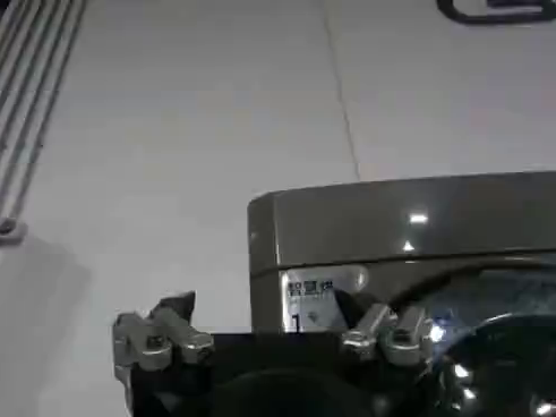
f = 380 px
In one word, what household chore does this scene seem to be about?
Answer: Laundry
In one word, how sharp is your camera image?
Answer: Blurry
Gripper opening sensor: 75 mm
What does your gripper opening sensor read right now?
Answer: 75 mm
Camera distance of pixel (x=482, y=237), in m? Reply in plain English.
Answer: The depth is 0.6 metres.
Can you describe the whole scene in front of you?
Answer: A grey front-loading appliance, which looks like a washer or dryer, stands at the right with a dark round door and a label bearing Chinese characters. Behind it is a plain pale surface with a thin seam, and a set of parallel metal bars is at the upper left. My dark gripper with metallic fingers is at the bottom of the view.
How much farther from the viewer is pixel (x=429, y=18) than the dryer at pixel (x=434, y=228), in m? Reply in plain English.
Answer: Roughly 1.7 metres.
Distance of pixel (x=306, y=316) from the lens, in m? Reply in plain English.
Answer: About 0.5 metres from the camera.
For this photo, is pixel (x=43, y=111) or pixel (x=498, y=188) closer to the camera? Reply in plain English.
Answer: It looks like pixel (x=498, y=188) is nearer.
